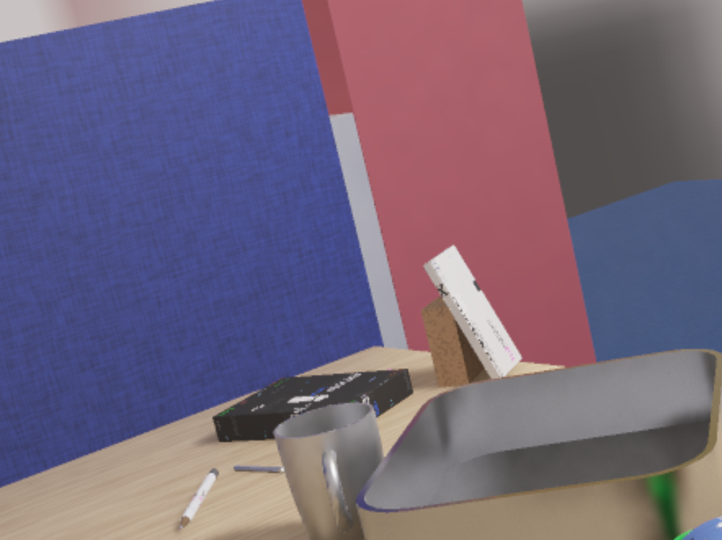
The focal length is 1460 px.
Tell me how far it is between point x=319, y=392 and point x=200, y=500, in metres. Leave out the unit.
0.214

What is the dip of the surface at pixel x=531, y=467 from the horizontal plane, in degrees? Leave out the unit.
0

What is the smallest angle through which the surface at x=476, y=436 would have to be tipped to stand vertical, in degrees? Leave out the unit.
0

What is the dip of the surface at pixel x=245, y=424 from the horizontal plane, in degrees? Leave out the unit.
90

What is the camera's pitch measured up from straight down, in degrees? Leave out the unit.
81

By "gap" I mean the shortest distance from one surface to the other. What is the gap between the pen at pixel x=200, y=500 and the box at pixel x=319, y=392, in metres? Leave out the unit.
0.089

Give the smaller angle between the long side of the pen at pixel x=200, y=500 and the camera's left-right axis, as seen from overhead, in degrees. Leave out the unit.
84

